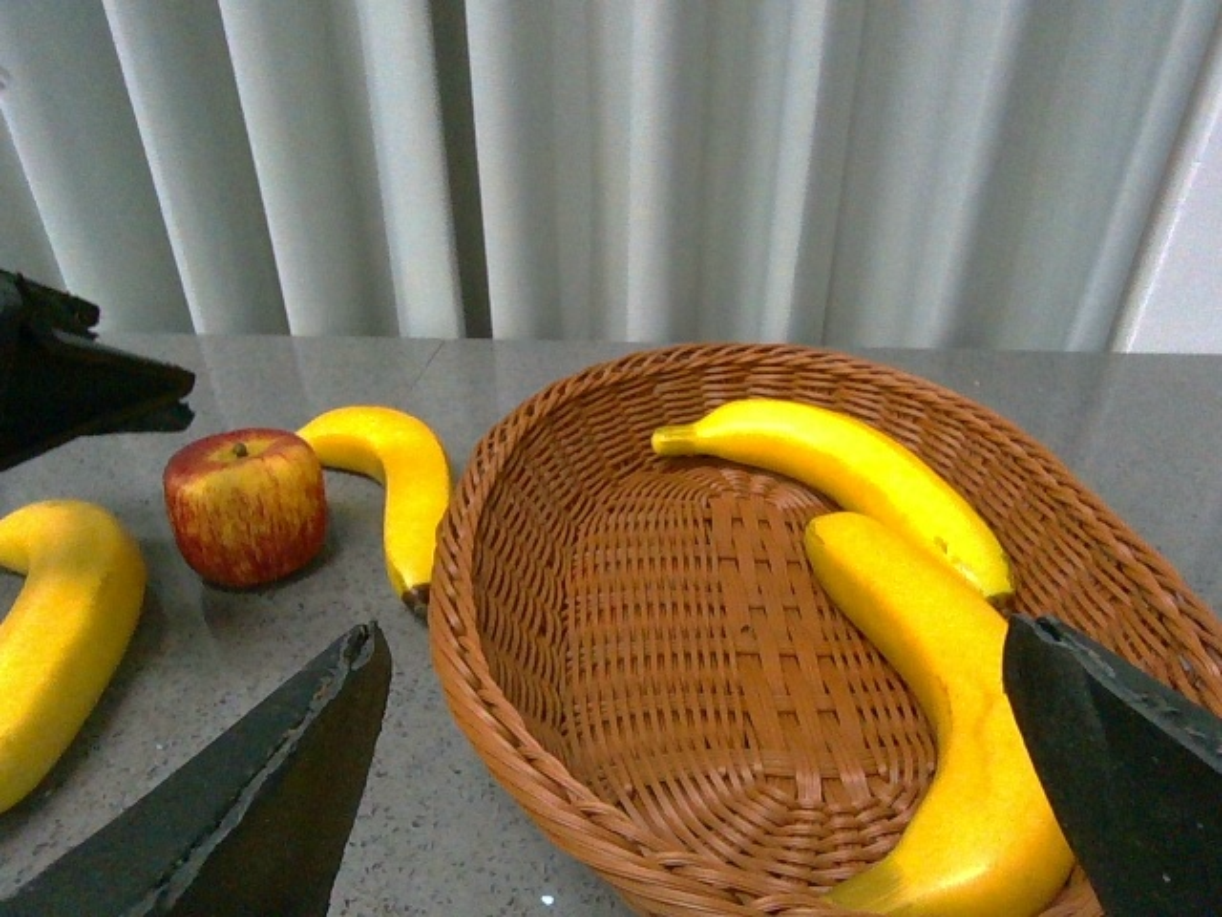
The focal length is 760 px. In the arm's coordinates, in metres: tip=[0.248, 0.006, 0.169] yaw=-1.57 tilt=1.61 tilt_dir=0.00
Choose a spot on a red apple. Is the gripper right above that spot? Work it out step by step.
Red apple: at (245, 505)
Spot straight below the gripper: below the picture
Offset right in the picture: about -0.171 m
Offset up in the picture: about 0.207 m
Picture right, in the arm's axes = (cos(yaw), sin(yaw)) = (cos(-1.57), sin(-1.57)) = (0.001, -1.000)
Picture up, in the arm's axes = (-sin(yaw), cos(yaw)) = (1.000, 0.001)
Move = offset right * picture right + offset up * picture up = -0.171 * (0.001, -1.000) + 0.207 * (1.000, 0.001) = (0.207, 0.171) m
Target = tip + move = (0.248, 0.006) + (0.207, 0.171) = (0.455, 0.177) m
Distance to move = sqrt(0.207^2 + 0.171^2) = 0.268 m
Lined up (within 0.02 m)? 0.268 >= 0.02, so no
